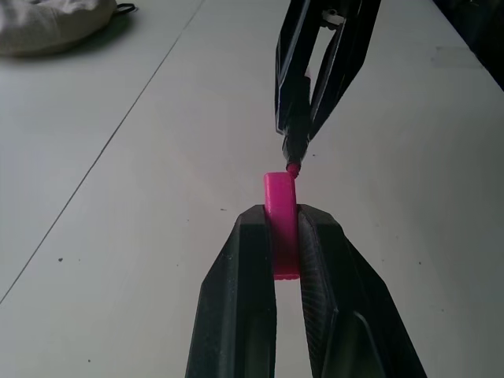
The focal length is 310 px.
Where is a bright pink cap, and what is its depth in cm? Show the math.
Location: (280, 205)
Endpoints: (278, 172), (286, 278)
Apparent size = √((286 - 278)² + (278 - 172)²) = 106 px
True size ≈ 3.3 cm
Depth = focal length × true size / apparent size = 310 × 3.3 / 106 = 9.7 cm
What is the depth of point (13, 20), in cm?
30.5
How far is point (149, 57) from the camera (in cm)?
38.9
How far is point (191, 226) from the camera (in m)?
0.217
